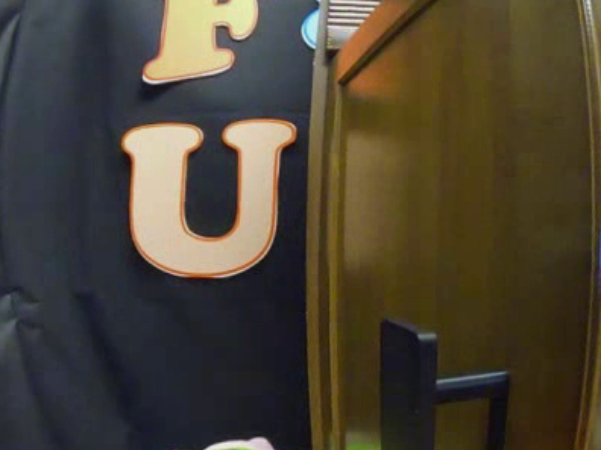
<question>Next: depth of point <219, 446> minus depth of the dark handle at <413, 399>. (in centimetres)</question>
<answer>~52 centimeters</answer>
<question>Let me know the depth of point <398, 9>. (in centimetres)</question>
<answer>~26 centimeters</answer>
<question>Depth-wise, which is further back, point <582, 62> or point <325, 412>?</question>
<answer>point <325, 412></answer>
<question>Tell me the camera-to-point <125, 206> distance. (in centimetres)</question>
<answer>~91 centimeters</answer>
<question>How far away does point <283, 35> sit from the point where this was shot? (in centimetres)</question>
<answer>~90 centimeters</answer>
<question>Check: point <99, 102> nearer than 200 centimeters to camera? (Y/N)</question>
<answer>Y</answer>
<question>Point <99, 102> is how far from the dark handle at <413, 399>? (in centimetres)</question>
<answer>~98 centimeters</answer>
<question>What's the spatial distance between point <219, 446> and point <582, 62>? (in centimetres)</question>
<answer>~70 centimeters</answer>
